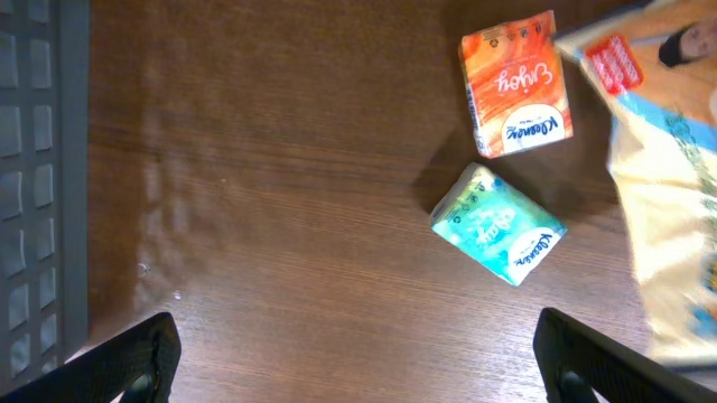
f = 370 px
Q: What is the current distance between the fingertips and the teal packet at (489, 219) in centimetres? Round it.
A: 16 centimetres
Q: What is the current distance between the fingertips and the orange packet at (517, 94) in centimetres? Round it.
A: 18 centimetres
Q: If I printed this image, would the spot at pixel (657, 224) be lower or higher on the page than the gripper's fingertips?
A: higher
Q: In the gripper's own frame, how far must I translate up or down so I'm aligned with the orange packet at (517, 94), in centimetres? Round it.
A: up 4 centimetres
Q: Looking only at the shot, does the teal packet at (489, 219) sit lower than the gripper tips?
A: no
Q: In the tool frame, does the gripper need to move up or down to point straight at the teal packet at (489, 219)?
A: down
